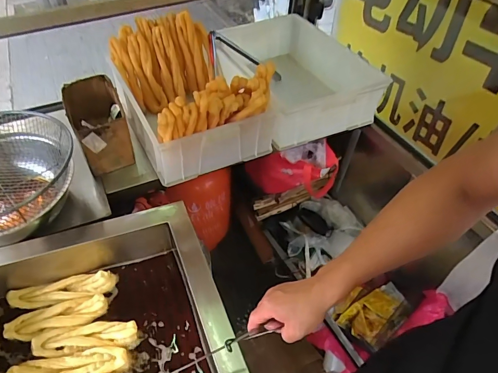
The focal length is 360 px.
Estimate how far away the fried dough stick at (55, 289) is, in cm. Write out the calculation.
Opposite edges: (7, 302), (118, 279)
Actual span ≈ 27.5 cm
Span in pixels = √((118 − 7)² + (302 − 279)²) = 113 px
Distance from the camera = focal length × actual span / span in pixels = 360 × 27.5 / 113 = 87.6 cm
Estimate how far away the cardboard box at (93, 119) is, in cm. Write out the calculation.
Opposite edges: (82, 78), (116, 170)
Actual span ≈ 28.4 cm
Span in pixels = √((116 − 82)² + (170 − 78)²) = 98 px
Distance from the camera = focal length × actual span / span in pixels = 360 × 28.4 / 98 = 104.3 cm
